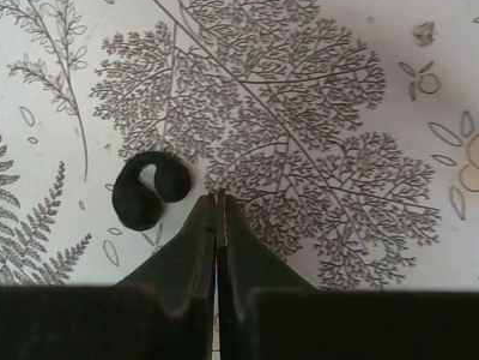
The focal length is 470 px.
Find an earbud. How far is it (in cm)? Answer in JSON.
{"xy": [138, 205], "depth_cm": 15.8}
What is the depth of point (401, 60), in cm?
13.3
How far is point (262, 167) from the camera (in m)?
0.15
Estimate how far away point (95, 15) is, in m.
0.16
